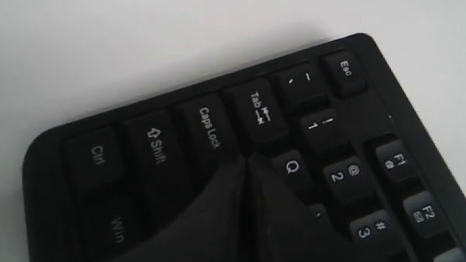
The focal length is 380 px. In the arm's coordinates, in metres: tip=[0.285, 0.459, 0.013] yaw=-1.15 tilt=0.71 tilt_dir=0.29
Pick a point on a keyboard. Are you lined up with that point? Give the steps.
Keyboard: pixel (326, 110)
Where the gripper would land, going straight down: (237, 205)
Error right in the picture: about 0.030 m
Error up in the picture: about 0.034 m
Picture right, in the arm's axes = (cos(yaw), sin(yaw)) = (cos(-1.15), sin(-1.15)) = (0.408, -0.913)
Picture up, in the arm's axes = (-sin(yaw), cos(yaw)) = (0.913, 0.408)
Move = error right * picture right + error up * picture up = 0.030 * (0.408, -0.913) + 0.034 * (0.913, 0.408) = (0.043, -0.014) m
Goal = tip + move = (0.285, 0.459) + (0.043, -0.014) = (0.328, 0.445) m
Distance to move = sqrt(0.043^2 + (-0.014)^2) = 0.045 m
Lined up (within 0.02 m)? 0.045 >= 0.02, so no
